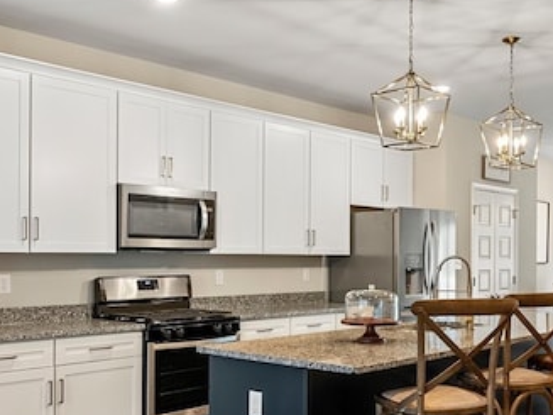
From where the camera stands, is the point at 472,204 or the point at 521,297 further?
the point at 472,204

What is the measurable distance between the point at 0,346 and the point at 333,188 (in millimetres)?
3010

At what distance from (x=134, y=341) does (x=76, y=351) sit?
0.36 meters

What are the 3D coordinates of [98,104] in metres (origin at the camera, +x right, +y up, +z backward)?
(-1.09, 0.63, -4.46)

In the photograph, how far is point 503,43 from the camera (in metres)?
4.38

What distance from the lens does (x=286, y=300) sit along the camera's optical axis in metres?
5.88

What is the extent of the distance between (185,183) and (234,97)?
1.10 metres

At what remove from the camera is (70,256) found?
4.62 meters

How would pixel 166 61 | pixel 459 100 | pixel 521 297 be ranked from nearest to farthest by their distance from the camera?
pixel 521 297, pixel 166 61, pixel 459 100

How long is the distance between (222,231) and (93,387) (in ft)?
4.99

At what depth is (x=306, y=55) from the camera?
4796mm

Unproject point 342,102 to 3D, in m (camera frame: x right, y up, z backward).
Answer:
(0.59, 0.93, -6.23)

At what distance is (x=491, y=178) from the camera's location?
7.12 metres

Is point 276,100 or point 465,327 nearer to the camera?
point 465,327

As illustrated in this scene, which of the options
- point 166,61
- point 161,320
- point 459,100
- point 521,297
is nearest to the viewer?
point 521,297

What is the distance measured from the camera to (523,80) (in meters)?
5.28

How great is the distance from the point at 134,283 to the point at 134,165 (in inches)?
32.5

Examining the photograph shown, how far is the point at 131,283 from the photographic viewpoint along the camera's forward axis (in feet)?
15.8

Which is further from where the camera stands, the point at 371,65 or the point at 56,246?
the point at 371,65

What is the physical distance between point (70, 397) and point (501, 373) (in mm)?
2347

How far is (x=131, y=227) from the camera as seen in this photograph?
453 cm

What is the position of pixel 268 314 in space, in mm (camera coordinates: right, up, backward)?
(-57, -759, -4917)

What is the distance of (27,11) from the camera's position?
4.12 metres
